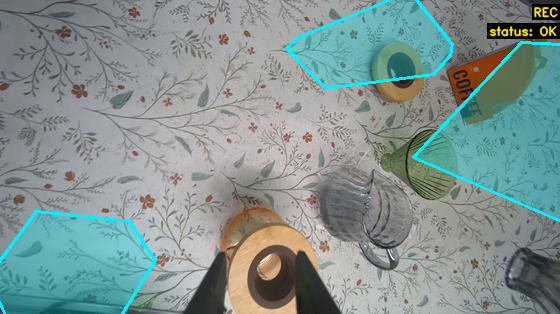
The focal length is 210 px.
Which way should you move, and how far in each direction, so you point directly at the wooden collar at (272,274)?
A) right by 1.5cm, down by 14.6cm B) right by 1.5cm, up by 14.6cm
A
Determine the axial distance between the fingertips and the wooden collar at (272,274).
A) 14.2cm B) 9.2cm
B
